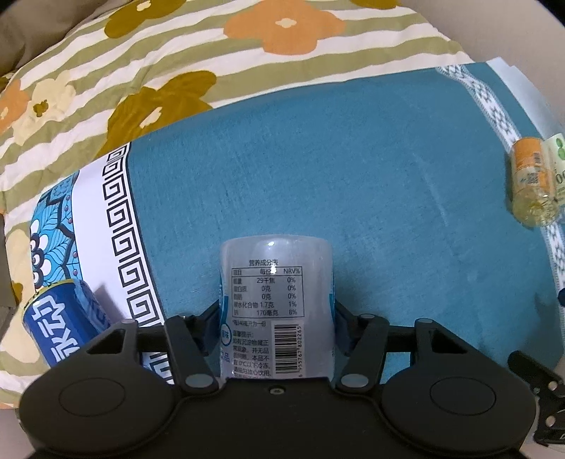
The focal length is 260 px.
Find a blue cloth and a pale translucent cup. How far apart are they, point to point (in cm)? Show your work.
Blue cloth: pixel (317, 169), depth ≈ 19.2 cm
Pale translucent cup: pixel (275, 304), depth ≈ 10.6 cm
Gap across the image ≈ 8.8 cm
Depth gap = 19.2 − 10.6 = 8.6 cm
Straight-line distance = √(gap across the image² + depth gap²) = √(8.8² + 8.6²) = 12.3 cm
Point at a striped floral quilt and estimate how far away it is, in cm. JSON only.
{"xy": [212, 45], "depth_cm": 44.4}
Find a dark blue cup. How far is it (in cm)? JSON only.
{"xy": [64, 328], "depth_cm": 10.9}
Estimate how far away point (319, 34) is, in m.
0.459
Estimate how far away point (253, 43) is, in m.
0.448
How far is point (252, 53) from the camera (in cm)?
44.2
